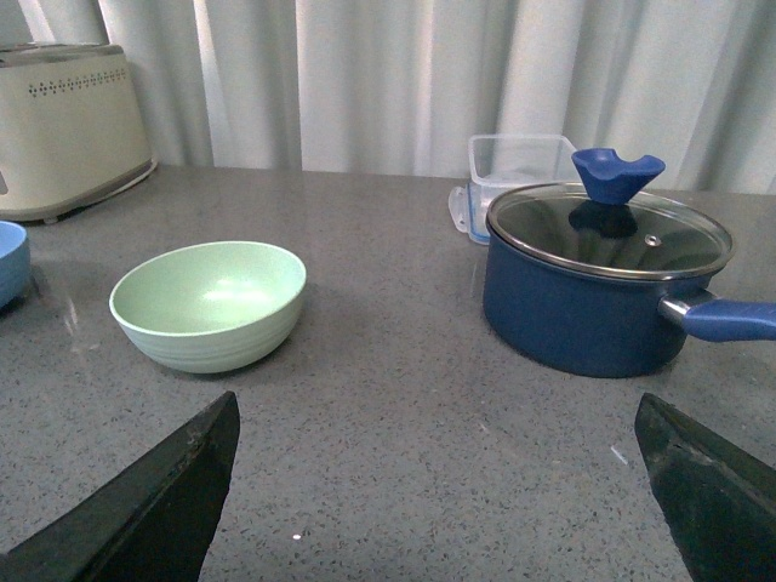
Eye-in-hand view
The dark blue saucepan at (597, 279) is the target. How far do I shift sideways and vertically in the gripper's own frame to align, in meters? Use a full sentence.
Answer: To center the dark blue saucepan at (597, 279) on the tool axis, the gripper moves 0.123m right and 0.073m down.
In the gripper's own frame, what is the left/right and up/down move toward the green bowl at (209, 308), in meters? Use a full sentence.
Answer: To line the gripper up with the green bowl at (209, 308) in its own frame, it should move 0.159m left and 0.141m down.
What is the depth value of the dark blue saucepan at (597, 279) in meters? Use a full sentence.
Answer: From the viewpoint of this photo, the dark blue saucepan at (597, 279) is 0.303m away.
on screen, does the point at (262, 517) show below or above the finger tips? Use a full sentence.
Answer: The point at (262, 517) appears below the finger tips in the photo.
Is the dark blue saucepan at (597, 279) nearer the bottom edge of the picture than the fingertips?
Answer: No.
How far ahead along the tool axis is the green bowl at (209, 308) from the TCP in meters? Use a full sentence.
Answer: Ignoring sideways offset, the green bowl at (209, 308) is ahead of the fingertips along the gripper's axis by 0.268m.
